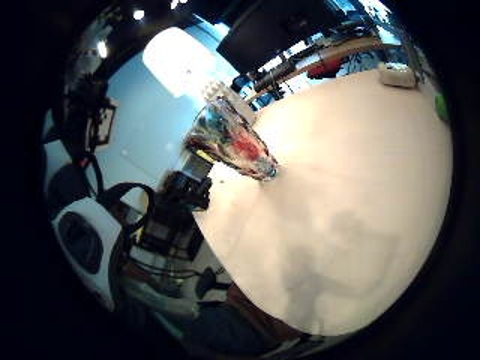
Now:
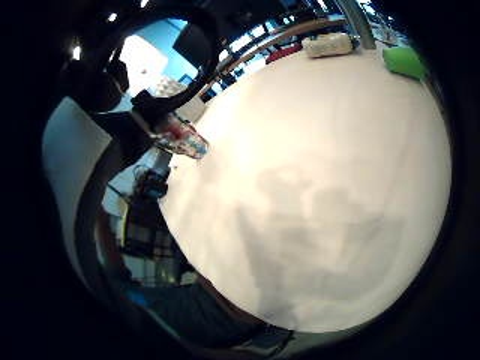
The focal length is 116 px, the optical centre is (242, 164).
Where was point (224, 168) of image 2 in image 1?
[321, 204]
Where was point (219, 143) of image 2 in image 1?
[301, 166]
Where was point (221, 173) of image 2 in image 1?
[316, 209]
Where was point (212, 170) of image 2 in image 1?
[297, 201]
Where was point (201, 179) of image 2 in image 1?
[279, 209]
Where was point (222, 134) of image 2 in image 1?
[302, 155]
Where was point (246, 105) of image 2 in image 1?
[329, 126]
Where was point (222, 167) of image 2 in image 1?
[317, 201]
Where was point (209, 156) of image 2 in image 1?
[286, 181]
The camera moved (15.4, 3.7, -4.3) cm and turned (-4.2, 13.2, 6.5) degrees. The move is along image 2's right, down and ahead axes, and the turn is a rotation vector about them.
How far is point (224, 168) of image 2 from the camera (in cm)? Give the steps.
Match in image 1: (321, 204)
Lens distortion: too large to triangulate
Depth by eye ≈ 26.8 cm
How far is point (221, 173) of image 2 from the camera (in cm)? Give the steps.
Match in image 1: (316, 209)
Lens distortion: too large to triangulate
Depth by eye ≈ 26.9 cm
